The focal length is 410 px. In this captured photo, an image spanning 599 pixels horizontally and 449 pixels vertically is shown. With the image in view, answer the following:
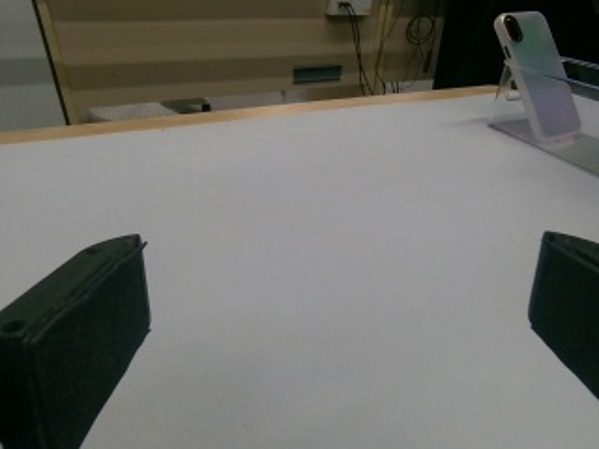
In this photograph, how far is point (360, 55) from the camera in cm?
162.1

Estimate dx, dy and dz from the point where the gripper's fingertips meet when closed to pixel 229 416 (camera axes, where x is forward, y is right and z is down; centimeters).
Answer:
(5.2, -3.7, 7.1)

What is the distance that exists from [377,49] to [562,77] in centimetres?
132.8

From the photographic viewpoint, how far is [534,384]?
184mm

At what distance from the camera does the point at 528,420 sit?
170mm

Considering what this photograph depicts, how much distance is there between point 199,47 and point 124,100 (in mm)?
307

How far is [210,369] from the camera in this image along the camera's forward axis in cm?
18.3

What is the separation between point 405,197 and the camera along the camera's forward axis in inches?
12.84

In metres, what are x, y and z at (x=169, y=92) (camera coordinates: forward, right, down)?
(1.397, -0.450, -0.456)

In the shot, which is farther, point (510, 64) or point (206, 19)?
point (206, 19)

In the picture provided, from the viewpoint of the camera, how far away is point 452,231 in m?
0.288

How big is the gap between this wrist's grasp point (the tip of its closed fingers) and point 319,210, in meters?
0.189

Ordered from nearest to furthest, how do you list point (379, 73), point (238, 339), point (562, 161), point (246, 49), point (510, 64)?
point (238, 339)
point (562, 161)
point (510, 64)
point (246, 49)
point (379, 73)

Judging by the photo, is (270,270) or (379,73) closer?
(270,270)

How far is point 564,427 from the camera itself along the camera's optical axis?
6.61 inches

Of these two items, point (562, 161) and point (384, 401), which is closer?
point (384, 401)

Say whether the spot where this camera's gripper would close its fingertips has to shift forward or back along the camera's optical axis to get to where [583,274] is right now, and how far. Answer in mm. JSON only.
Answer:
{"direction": "back", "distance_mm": 36}

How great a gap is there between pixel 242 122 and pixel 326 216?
0.201 m

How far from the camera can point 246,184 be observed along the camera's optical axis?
33.0 centimetres

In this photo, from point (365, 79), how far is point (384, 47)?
0.461ft

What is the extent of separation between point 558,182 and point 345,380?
0.295m

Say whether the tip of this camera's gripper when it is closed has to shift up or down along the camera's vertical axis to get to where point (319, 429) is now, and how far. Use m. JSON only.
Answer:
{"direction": "down", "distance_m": 0.075}

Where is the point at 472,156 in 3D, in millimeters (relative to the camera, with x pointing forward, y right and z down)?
(402, 171, -67)

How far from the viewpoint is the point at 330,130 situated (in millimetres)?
441

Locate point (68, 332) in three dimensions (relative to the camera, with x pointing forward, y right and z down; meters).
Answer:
(0.064, -0.037, 0.017)

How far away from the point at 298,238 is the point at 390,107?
315 millimetres

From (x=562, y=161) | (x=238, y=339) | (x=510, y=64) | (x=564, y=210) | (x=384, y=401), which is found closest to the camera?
(x=384, y=401)
